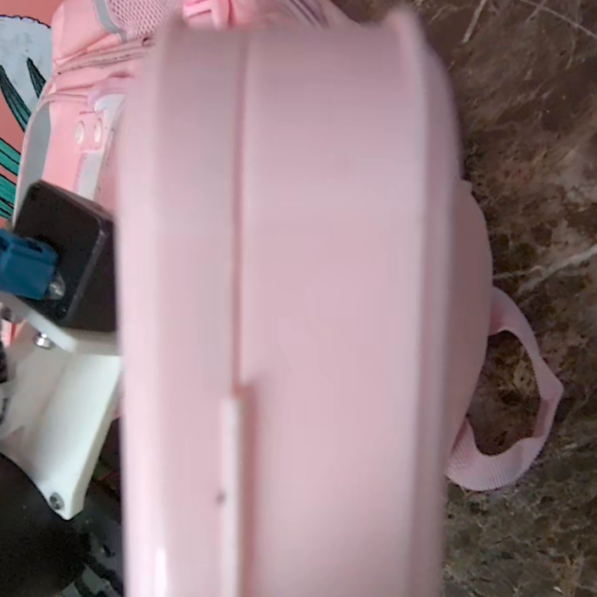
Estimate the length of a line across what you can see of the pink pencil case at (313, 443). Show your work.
Real span ≈ 3.3 cm
Edge pixels: (123, 447), (453, 441)
Apparent span = √((453 − 123)² + (447 − 441)²) = 330 px
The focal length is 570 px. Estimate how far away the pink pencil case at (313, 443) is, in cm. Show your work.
Distance from the camera = focal length × real span ÷ apparent span = 570 × 3.3 ÷ 330 = 5.7 cm
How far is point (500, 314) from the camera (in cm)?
24.0
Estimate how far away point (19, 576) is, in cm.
18.5
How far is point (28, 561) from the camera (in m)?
0.19
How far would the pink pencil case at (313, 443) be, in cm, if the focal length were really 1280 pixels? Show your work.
Distance from the camera = focal length × real span ÷ apparent span = 1280 × 3.3 ÷ 330 = 12.8 cm
